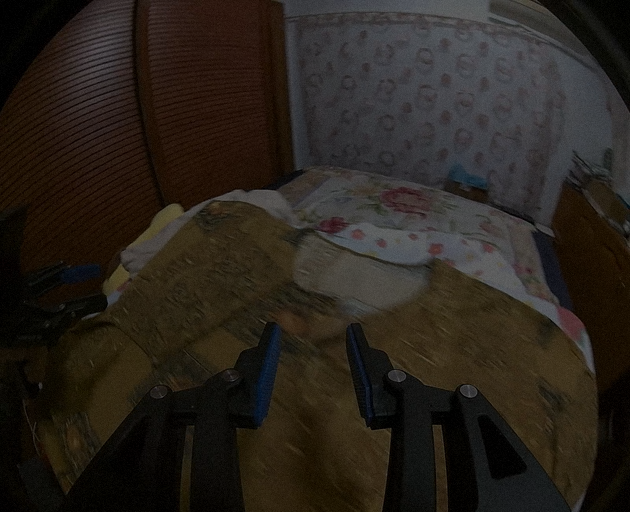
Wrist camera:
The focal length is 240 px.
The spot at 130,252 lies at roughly 303 mm from the camera.
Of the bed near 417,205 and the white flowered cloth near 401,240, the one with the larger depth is the bed.
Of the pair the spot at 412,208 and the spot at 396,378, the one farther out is the spot at 412,208.
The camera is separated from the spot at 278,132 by 1205 mm.
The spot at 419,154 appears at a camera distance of 1604 mm.
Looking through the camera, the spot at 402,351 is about 189 mm away.
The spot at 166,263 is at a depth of 273 mm.
